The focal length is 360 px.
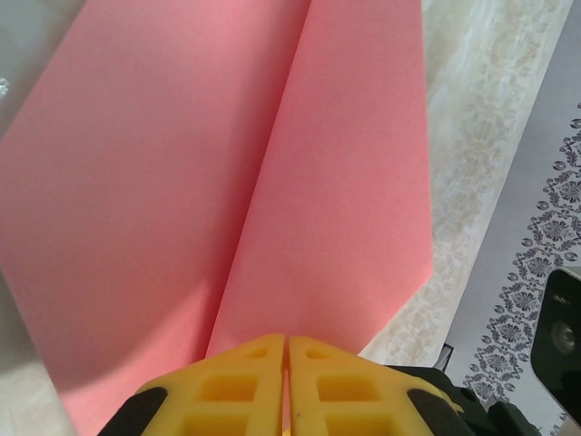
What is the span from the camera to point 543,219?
526 mm

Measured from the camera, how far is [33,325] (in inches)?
2.91

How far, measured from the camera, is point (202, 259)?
9.9cm

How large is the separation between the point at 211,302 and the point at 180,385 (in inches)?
1.65

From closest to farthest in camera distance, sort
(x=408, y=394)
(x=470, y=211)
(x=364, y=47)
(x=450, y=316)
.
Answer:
(x=408, y=394) → (x=364, y=47) → (x=470, y=211) → (x=450, y=316)

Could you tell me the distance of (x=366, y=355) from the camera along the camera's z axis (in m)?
0.266

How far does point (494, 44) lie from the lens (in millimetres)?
244

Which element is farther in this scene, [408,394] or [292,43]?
[292,43]

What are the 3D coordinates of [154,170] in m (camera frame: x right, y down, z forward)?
(-0.029, -0.011, 0.081)

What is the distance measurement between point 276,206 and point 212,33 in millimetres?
43

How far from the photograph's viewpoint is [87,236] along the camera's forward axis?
0.244ft

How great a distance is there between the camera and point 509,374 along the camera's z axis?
58.6 cm

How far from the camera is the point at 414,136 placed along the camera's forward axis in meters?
0.086

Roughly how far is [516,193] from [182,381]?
605 millimetres

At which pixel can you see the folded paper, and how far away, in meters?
(300, 181), 0.089 meters

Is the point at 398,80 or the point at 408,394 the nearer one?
the point at 408,394

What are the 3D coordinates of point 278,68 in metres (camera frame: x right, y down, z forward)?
(-0.002, -0.041, 0.096)

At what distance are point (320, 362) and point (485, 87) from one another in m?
0.269
